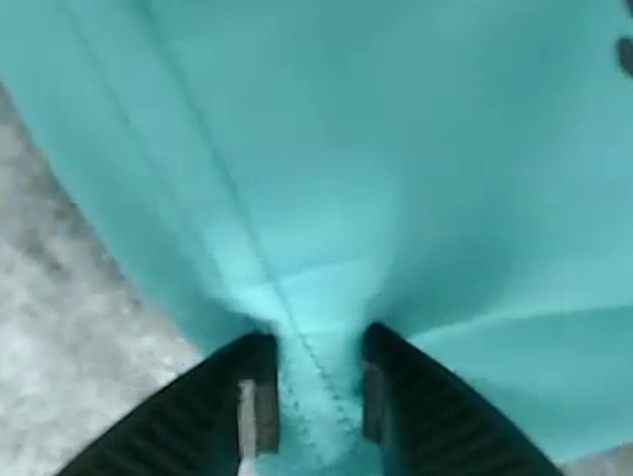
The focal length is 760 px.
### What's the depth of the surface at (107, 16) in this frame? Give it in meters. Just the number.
0.086

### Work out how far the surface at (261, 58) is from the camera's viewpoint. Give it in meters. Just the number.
0.089

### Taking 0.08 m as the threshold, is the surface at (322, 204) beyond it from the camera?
Yes

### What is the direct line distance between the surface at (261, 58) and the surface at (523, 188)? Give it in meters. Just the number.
0.042

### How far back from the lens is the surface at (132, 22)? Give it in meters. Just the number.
0.086

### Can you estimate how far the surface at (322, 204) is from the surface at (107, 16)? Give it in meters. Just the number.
0.037

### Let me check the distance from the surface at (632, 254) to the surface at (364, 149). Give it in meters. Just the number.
0.046

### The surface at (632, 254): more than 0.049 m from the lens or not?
Yes

